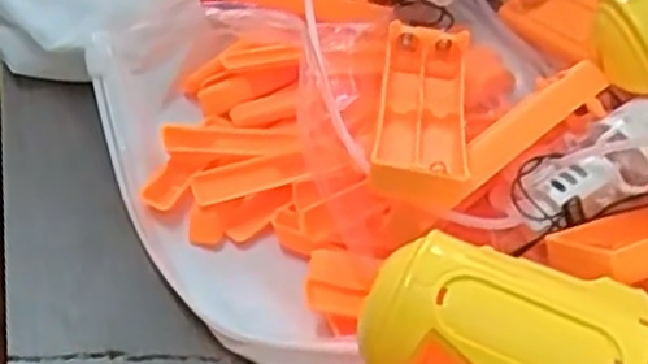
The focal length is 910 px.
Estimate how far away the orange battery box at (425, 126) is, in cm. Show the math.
Edge pixels: (439, 30), (414, 201)
Real span ≈ 6.8 cm
Span in pixels = √((439 - 414)² + (201 - 30)²) = 173 px
Distance = focal length × real span / span in pixels = 910 × 6.8 / 173 = 35.8 cm
